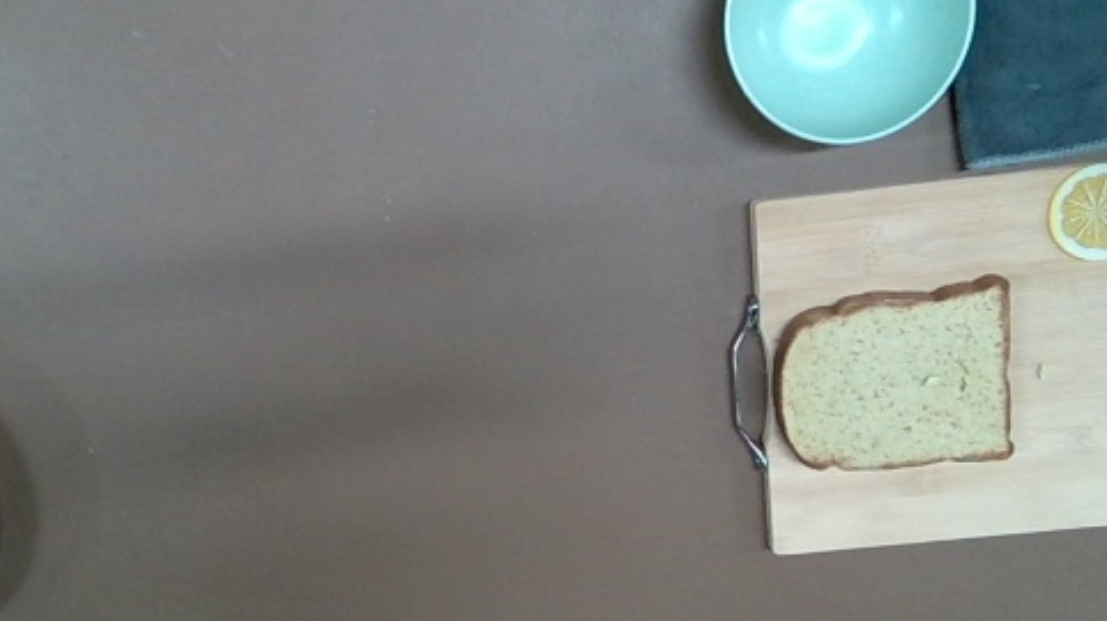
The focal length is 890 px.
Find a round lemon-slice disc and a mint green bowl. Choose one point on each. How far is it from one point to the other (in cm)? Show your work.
Round lemon-slice disc: pixel (1098, 217), depth: about 53.1 cm
Mint green bowl: pixel (848, 17), depth: about 51.2 cm
Difference across the image: about 19.5 cm
Depth difference = 53.1 - 51.2 = 1.9 cm
Distance = sqrt(difference across the image^2 + depth difference^2) = sqrt(19.5^2 + 1.9^2) = 19.6 cm
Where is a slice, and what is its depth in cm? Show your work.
Location: (889, 378)
Edge pixels: (774, 385), (1005, 366)
Span in pixels = sqrt((1005 - 774)^2 + (385 - 366)^2) = 232 px
Real span: about 14.8 cm
Depth = focal length * real span / span in pixels = 890 * 14.8 / 232 = 56.8 cm
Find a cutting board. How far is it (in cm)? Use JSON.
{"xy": [1082, 316], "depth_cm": 54.9}
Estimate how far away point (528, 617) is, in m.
0.618
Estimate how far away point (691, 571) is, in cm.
60.5
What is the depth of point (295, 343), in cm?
57.9
